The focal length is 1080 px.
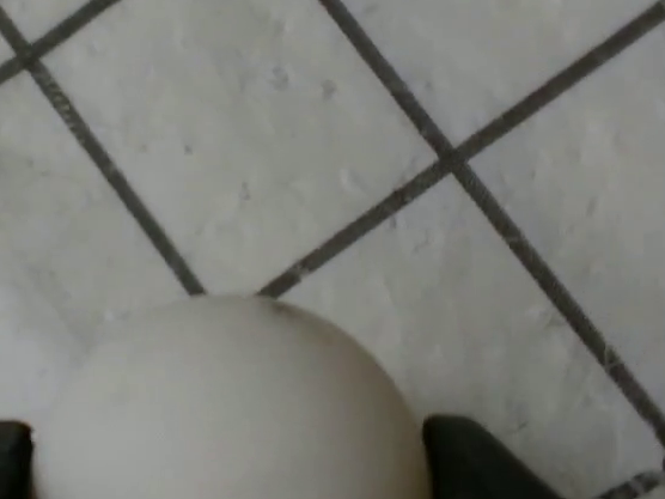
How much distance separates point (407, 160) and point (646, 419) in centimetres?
5.6

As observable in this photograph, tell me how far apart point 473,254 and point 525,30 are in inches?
1.51

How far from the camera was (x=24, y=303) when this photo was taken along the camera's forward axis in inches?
7.24

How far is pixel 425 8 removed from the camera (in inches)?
7.36

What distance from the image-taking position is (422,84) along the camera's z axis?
18.8 cm

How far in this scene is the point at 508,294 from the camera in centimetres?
18.7

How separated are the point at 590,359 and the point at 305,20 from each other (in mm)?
73

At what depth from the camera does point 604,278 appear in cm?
18.6

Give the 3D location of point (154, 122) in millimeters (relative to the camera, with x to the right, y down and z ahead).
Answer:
(-30, -22, 185)

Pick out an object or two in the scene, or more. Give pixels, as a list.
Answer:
- table tennis ball (231, 451)

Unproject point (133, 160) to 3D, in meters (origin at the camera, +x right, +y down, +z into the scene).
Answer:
(-0.034, -0.015, 0.185)

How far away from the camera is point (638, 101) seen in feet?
0.61

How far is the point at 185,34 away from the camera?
186 millimetres

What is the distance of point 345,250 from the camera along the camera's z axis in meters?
0.19
